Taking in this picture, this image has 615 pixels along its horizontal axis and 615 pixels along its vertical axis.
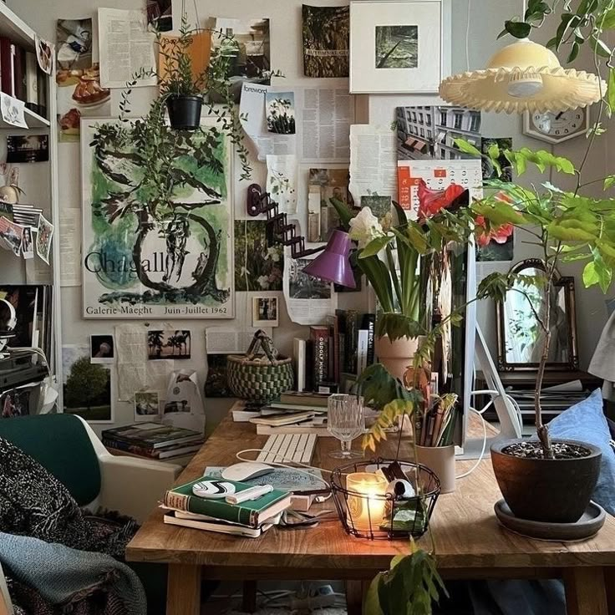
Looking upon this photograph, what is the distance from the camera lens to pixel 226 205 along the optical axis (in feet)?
8.91

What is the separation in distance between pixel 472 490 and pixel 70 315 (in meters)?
1.75

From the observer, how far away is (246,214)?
8.93 ft

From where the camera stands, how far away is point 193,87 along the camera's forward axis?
2686mm

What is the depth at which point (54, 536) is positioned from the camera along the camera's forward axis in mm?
1772

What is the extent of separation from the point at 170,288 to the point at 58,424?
0.77 meters

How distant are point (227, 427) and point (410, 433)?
53 cm

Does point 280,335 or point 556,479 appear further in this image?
point 280,335

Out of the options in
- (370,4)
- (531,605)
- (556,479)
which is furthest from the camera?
(370,4)

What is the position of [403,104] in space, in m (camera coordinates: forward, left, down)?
(2.61, -0.33, -0.71)

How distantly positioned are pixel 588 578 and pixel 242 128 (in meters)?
1.97

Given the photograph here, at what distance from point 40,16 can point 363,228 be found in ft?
5.08

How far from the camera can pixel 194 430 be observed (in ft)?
8.77

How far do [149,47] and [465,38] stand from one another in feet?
3.76

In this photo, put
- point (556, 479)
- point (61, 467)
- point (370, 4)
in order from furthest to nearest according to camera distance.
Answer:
point (370, 4) → point (61, 467) → point (556, 479)

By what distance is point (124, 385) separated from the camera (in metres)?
2.76

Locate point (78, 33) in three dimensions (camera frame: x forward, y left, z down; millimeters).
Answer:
(2715, 829, -991)

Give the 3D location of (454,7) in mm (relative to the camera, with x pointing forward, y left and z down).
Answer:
(2744, -535, -1097)

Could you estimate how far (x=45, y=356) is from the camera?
2.58m

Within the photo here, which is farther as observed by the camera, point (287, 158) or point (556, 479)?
point (287, 158)

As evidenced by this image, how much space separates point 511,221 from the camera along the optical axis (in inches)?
45.4

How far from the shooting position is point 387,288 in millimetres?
2252

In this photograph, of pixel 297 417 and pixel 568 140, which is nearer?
pixel 297 417
